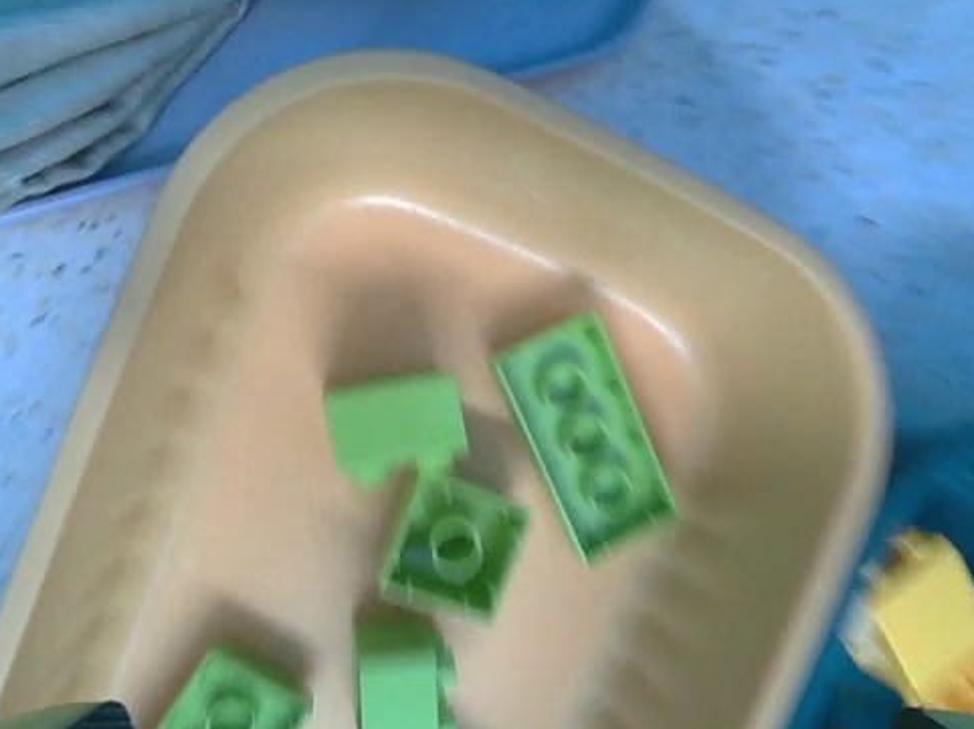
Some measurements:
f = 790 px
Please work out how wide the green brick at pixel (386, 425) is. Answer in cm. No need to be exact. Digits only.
2

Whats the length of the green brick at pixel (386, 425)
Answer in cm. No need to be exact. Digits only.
3

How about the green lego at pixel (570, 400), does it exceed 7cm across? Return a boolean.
False

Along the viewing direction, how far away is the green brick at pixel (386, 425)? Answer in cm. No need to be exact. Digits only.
18

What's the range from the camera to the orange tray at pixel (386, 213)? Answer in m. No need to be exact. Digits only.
0.21

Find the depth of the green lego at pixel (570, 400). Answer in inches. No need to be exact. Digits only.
9

